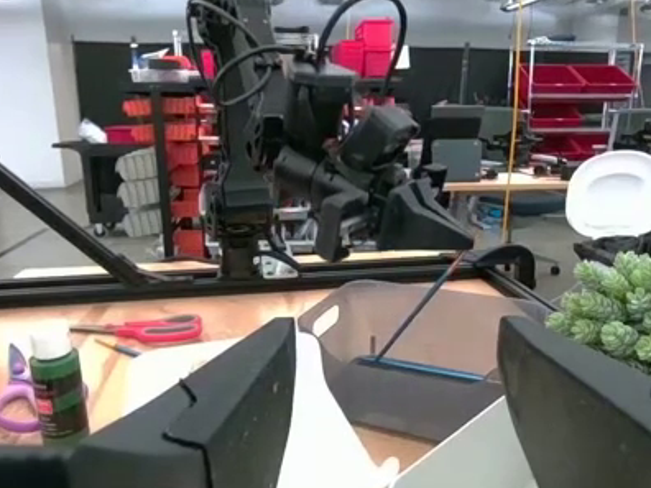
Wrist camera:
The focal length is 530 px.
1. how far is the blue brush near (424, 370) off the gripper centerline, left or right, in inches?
2.6 in right
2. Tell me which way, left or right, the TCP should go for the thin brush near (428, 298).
right
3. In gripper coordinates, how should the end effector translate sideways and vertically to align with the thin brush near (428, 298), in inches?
2.8 in right, then 6.8 in down
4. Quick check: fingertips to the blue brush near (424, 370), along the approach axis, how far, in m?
0.339 m
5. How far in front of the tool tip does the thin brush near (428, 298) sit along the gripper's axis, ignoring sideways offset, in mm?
367 mm
